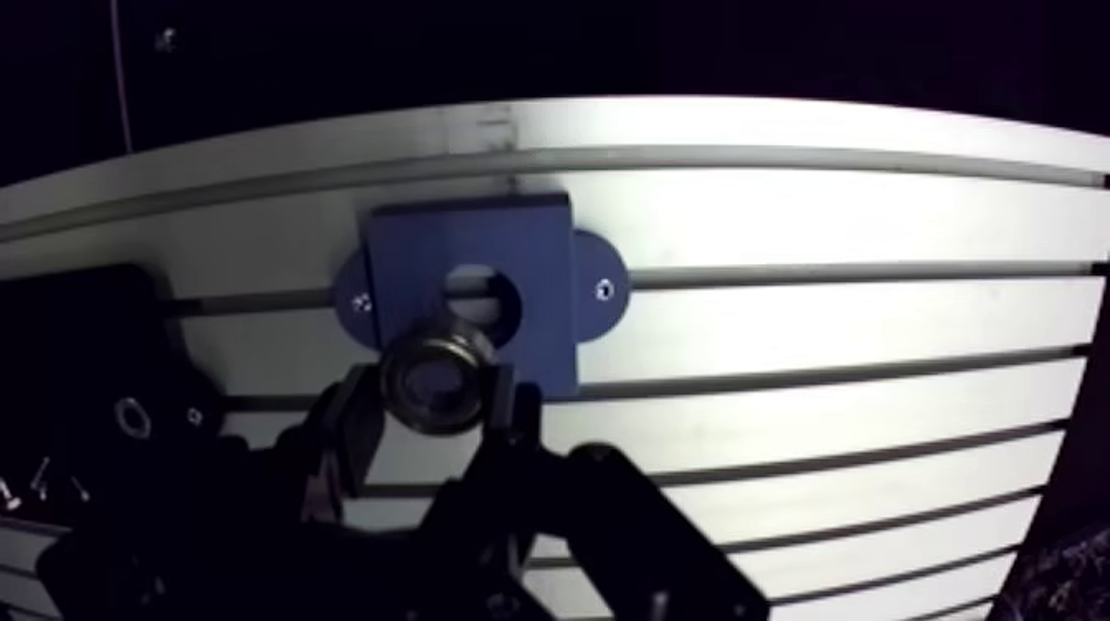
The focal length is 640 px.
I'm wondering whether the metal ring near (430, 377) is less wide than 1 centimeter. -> no
